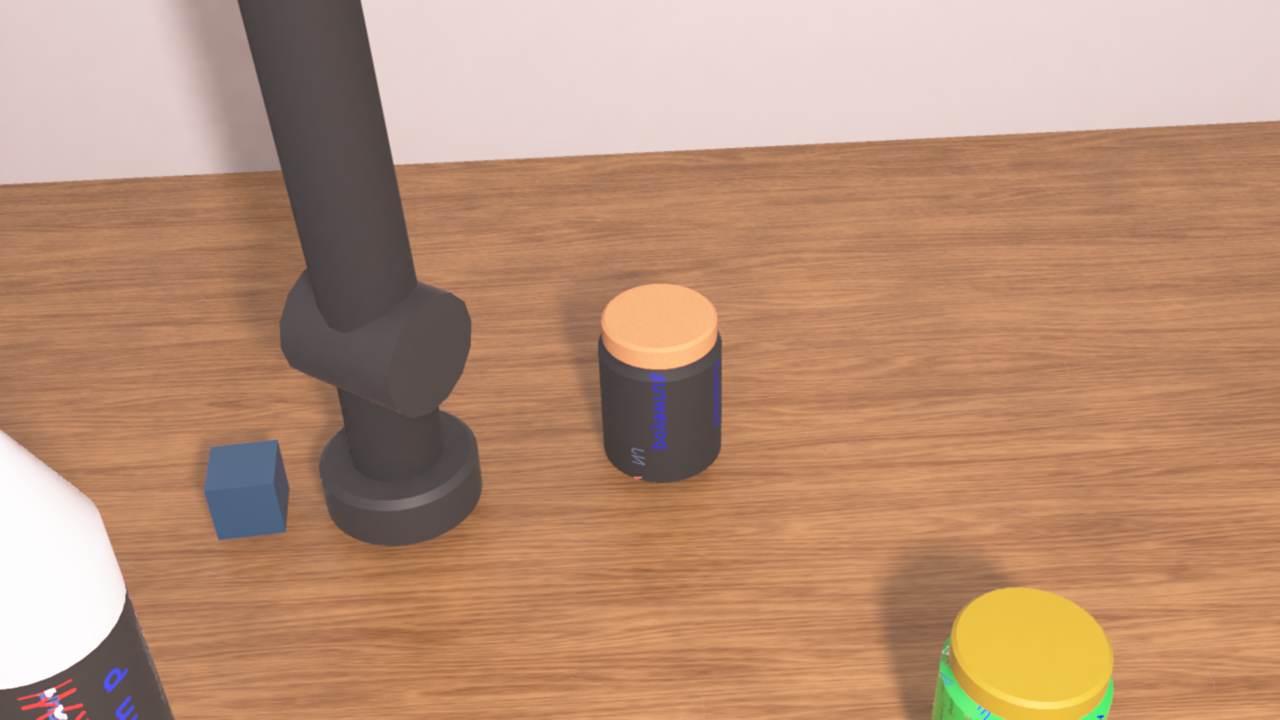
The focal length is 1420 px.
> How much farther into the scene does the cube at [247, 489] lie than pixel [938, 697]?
~6.4 in.
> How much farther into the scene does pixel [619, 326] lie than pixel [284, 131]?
~5.3 in.
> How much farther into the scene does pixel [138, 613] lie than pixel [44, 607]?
~9.6 in.
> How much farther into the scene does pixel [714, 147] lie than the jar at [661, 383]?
~14.3 in.
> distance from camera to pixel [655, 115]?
~44.2 in.
